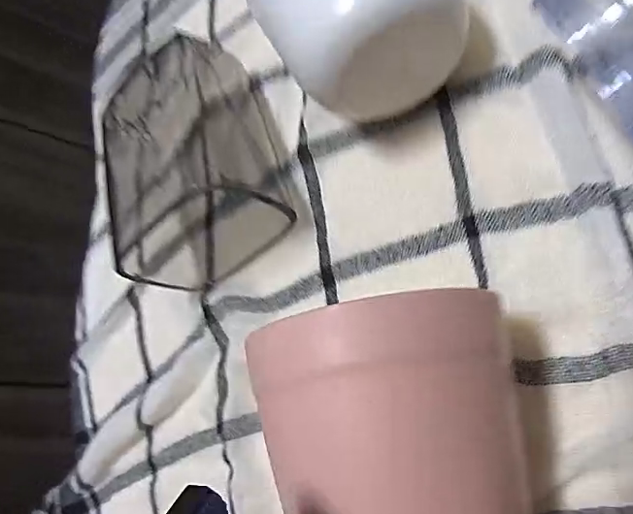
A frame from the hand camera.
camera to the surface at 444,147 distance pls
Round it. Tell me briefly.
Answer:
Approximately 8 in.
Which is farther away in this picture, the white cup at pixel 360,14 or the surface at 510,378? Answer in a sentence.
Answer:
The white cup at pixel 360,14, it's more distant.
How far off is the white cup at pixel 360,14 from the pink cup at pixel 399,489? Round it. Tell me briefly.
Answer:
Somewhere around 5 in.
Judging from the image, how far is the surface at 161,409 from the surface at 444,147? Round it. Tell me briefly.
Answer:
About 7 in apart.
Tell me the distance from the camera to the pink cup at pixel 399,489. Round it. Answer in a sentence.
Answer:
It's 5 in away.
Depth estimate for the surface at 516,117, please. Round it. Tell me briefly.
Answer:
8 in or so.
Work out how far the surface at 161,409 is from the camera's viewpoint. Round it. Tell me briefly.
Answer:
About 11 in.
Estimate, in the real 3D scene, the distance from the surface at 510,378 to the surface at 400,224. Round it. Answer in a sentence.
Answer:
The distance is about 3 in.
